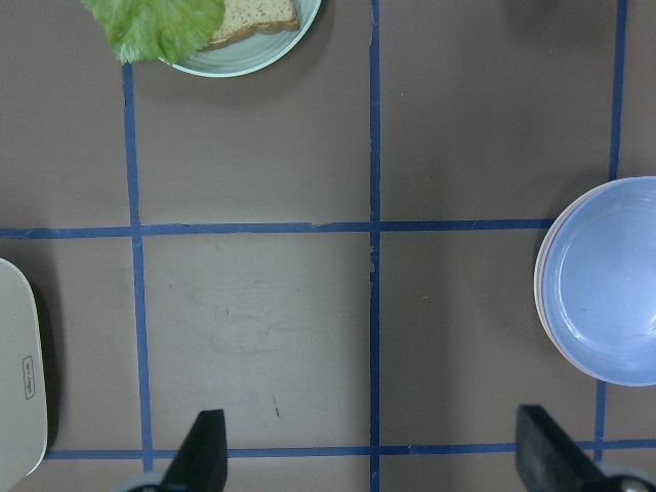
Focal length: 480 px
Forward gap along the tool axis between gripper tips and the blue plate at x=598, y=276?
The blue plate at x=598, y=276: 32.6 cm.
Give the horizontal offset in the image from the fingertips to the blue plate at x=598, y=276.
25.7 cm to the right, more or less.
